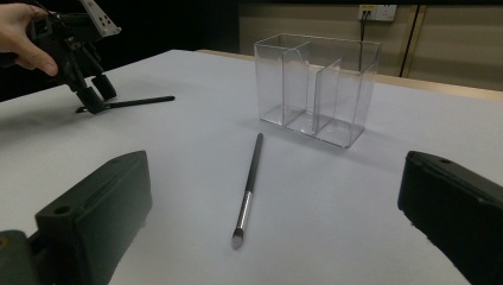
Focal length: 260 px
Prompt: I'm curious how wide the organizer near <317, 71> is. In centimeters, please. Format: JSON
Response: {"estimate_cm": 13.0}

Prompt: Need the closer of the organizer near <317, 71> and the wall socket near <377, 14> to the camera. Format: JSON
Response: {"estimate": "organizer"}

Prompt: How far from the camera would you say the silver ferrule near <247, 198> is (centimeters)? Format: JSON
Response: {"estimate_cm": 22.6}

